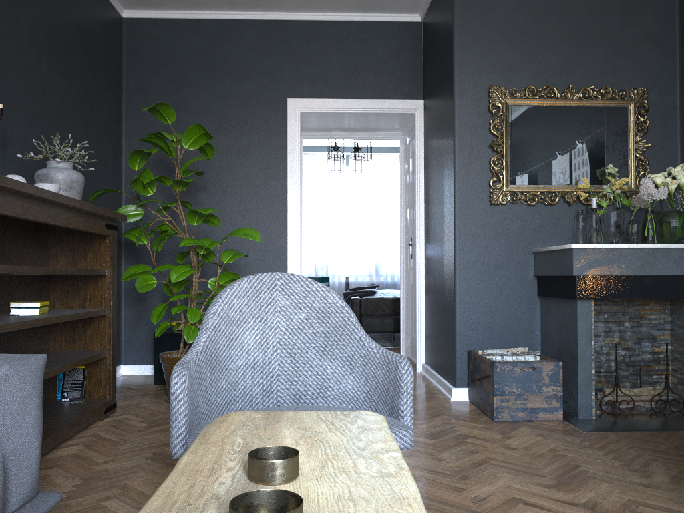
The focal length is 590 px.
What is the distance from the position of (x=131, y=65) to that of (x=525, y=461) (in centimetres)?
427

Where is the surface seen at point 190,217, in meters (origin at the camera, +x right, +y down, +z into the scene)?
(-0.97, -0.31, 3.79)

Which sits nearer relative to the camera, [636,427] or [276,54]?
[636,427]

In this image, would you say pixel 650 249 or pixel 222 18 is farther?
pixel 222 18

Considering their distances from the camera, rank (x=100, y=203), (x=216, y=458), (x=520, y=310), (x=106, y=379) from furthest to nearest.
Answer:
1. (x=100, y=203)
2. (x=520, y=310)
3. (x=106, y=379)
4. (x=216, y=458)

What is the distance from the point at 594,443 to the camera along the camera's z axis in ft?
9.25

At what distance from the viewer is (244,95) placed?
4931 millimetres

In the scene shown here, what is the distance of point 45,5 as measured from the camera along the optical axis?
3.52m

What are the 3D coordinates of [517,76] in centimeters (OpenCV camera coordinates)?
(114, -124, 386)

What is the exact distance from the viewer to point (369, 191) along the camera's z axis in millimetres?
9493

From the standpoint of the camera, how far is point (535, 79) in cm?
387

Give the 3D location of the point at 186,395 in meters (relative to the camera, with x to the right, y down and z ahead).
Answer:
(-0.38, 0.32, 1.44)

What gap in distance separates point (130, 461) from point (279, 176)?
288 cm

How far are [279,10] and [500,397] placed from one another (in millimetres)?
3560

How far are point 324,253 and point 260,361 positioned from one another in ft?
25.2

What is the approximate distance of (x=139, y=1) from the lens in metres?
4.73

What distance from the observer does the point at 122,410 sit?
3542 millimetres

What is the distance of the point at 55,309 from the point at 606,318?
3359 millimetres

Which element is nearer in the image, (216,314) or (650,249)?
(216,314)

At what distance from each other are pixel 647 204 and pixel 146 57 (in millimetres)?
3968

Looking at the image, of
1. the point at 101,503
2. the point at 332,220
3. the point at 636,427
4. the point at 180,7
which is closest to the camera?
the point at 101,503

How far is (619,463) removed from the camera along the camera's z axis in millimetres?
2509

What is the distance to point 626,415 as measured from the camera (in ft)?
11.0
